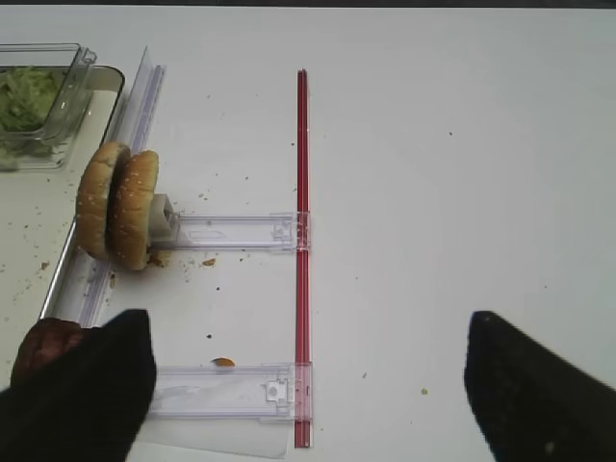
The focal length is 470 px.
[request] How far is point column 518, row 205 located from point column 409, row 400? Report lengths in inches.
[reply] As the crow flies, point column 518, row 205 to point column 409, row 400 is 8.3 in.
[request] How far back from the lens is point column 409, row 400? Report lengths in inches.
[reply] Point column 409, row 400 appears at a camera distance of 12.9 in.
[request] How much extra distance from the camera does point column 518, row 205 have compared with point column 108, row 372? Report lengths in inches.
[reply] Seen from the camera, point column 518, row 205 lies further off than point column 108, row 372 by about 13.2 in.
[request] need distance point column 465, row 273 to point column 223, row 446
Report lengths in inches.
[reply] The Euclidean distance from point column 465, row 273 to point column 223, row 446 measures 8.9 in.
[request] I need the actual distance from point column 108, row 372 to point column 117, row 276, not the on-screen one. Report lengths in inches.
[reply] The actual distance between point column 108, row 372 and point column 117, row 276 is close to 12.1 in.
